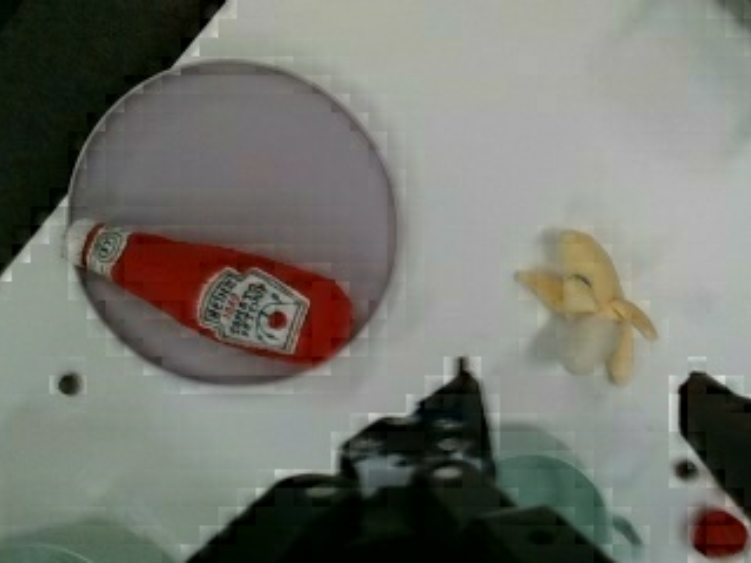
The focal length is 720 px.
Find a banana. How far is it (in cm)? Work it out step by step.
Location: (585, 303)
Opposite edges: (554, 330), (621, 287)
Span in the image = sqrt((621 - 554)**2 + (330 - 287)**2) = 80 px
Real span ~ 6.2 cm
Distance from the camera = focal length * real span / span in the image = 720 * 6.2 / 80 = 55.8 cm
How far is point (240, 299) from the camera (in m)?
0.51
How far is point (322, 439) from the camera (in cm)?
56.9
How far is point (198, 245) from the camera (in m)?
0.53
